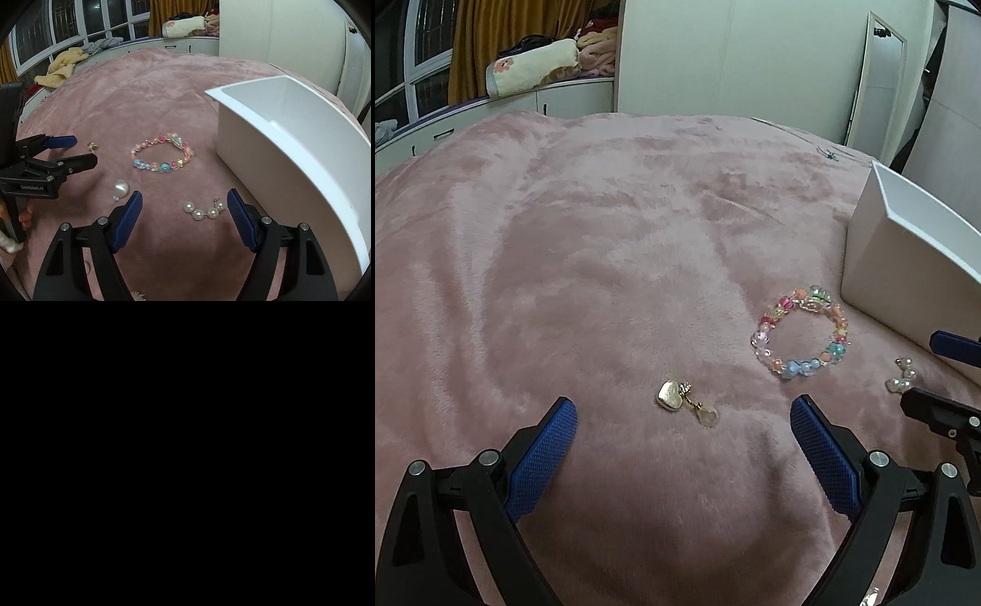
Q: Could you estimate how far the large pearl earring at pixel (121, 188) is from the camera?
A: About 0.156 m.
Q: Could you figure out which of the white box at pixel (290, 148) and the spot at (208, 52) is farther away?
A: The spot at (208, 52).
Q: What is the direct line distance between the spot at (208, 52) and the large pearl earring at pixel (121, 188)?
A: About 1.479 m.
Q: The spot at (285, 152) vs the spot at (237, 124): is the first one nearer the camera? (Y/N)
A: Y.
